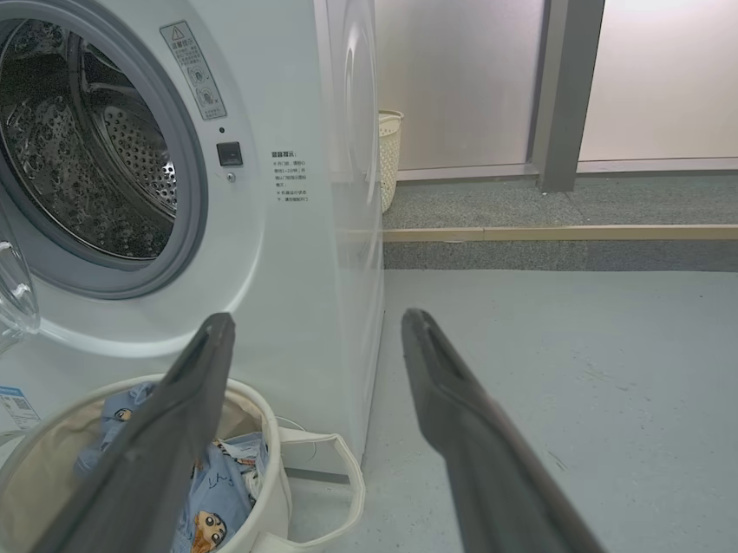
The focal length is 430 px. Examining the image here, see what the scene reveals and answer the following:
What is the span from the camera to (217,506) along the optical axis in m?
0.415

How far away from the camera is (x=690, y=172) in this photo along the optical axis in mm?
1260

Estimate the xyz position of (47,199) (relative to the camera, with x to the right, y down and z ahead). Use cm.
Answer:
(-45.3, -10.8, 54.8)

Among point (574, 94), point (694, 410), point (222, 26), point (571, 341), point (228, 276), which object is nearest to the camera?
point (222, 26)

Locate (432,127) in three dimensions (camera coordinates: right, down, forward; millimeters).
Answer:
(192, -463, 1354)

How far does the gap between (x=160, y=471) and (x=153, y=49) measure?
40.0 centimetres

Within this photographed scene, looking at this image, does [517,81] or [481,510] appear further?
[517,81]

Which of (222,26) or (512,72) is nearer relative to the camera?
(222,26)

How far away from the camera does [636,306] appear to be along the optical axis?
3.191ft

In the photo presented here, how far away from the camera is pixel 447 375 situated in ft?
0.299

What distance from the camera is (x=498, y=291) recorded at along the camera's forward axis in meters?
1.050

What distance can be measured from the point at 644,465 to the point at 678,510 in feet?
0.223

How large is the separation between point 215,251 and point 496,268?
834 mm

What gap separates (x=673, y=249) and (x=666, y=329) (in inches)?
9.86

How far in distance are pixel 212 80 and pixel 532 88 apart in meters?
1.169

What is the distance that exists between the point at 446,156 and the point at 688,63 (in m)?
0.652

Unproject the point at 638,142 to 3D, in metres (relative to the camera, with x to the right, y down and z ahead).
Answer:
(0.759, -0.381, 1.287)

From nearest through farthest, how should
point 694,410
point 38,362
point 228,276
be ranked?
point 228,276, point 38,362, point 694,410

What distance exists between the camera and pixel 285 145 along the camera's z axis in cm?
36.8

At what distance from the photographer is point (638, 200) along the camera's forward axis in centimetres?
116.4

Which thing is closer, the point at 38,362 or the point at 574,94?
the point at 38,362

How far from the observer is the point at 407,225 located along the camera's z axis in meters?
1.129

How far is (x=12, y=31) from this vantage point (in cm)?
40.4
